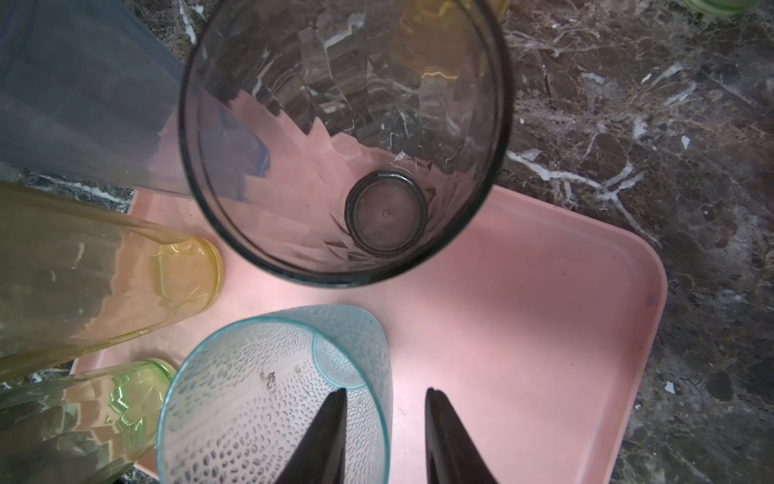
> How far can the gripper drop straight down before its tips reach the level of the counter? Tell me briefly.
The drop is 10.6cm.
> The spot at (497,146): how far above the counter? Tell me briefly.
Its height is 14.0cm.
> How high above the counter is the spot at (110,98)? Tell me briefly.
Its height is 10.9cm.
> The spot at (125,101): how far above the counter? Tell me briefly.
It's 10.4cm up.
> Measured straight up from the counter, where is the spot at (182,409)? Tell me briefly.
It's 10.9cm up.
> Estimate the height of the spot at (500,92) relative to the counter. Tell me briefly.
Its height is 13.9cm.
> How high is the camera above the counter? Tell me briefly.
It's 20.2cm up.
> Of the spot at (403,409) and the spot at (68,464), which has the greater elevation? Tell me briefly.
The spot at (68,464) is higher.
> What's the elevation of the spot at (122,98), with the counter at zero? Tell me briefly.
It's 10.5cm up.
